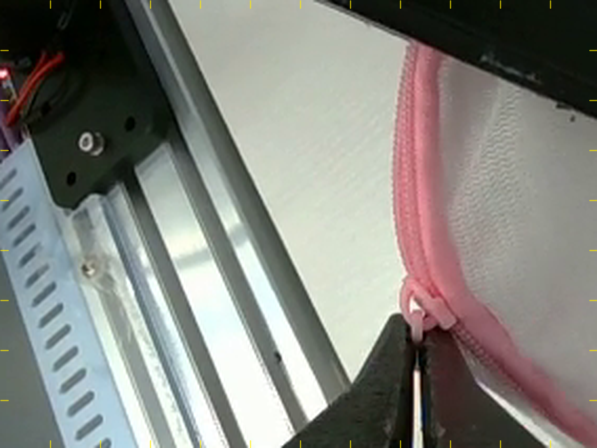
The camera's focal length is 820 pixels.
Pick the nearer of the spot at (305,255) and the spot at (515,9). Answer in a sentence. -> Checking the spot at (305,255) against the spot at (515,9), the one with less depth is the spot at (515,9).
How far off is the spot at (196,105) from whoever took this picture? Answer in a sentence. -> Measured from the camera, the spot at (196,105) is 358 millimetres away.
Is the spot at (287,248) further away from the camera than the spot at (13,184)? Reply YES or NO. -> NO.
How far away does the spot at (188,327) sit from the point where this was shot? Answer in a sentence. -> In this image, the depth of the spot at (188,327) is roughly 342 millimetres.
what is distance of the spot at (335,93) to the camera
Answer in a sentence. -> The range from the camera to the spot at (335,93) is 314 millimetres.
